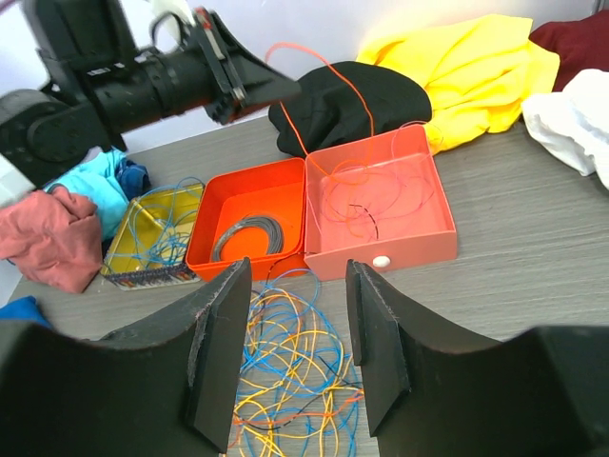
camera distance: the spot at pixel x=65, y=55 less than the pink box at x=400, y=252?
Yes.

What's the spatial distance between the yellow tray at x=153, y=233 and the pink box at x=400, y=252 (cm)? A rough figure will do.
That's roughly 48 cm.

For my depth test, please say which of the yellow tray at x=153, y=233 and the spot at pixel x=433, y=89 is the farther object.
I'd go with the yellow tray at x=153, y=233.

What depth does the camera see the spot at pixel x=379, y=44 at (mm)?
It's 646 mm away.

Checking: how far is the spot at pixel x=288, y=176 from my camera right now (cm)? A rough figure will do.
It's about 63 cm away.

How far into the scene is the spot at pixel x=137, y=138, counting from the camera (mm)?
878 mm.

